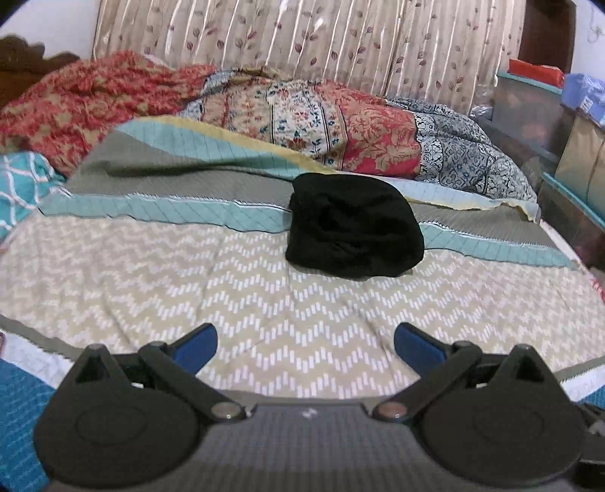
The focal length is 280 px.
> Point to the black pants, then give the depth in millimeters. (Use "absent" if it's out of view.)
353,235, 395 mm
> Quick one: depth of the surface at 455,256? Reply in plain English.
Depth: 470 mm.
